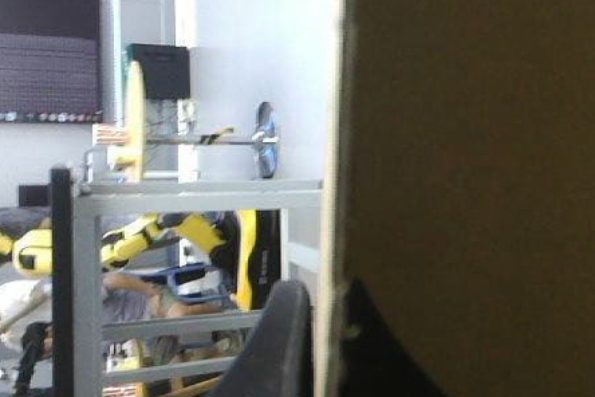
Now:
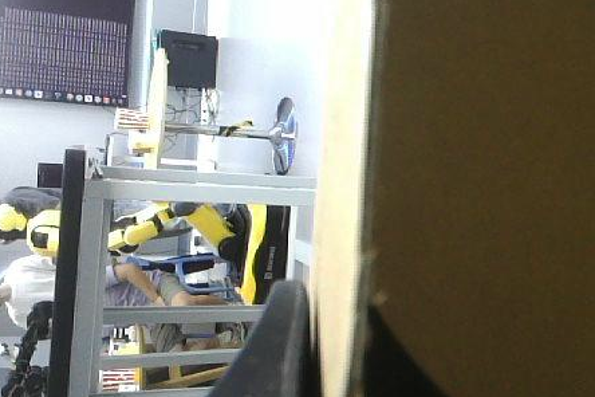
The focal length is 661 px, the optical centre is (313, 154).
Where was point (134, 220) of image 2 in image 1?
[122, 235]
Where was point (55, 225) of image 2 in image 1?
[42, 246]
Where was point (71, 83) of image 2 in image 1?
[43, 103]
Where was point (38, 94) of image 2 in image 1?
[10, 116]
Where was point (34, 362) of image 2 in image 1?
[34, 385]
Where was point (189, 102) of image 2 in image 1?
[165, 114]
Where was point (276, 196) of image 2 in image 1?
[265, 200]
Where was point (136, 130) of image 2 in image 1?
[115, 145]
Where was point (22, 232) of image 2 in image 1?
[8, 255]
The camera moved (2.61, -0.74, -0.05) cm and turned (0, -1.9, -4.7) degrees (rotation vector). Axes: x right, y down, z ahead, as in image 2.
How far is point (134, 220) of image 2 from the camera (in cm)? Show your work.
Match in image 1: (122, 235)
Lens distortion: small
Corrected for the turn = (122, 235) rotated by (0, 1.9, 4.7) degrees = (140, 219)
Disparity in x = 140 - 134 = 6 px, too small to triangulate
Estimated depth ≈ 336.0 cm
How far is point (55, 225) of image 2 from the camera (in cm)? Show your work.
Match in image 1: (42, 246)
Lens distortion: small
Corrected for the turn = (42, 246) rotated by (0, 1.9, 4.7) degrees = (61, 223)
Disparity in x = 61 - 55 = 6 px, too small to triangulate
Estimated depth ≈ 318.9 cm
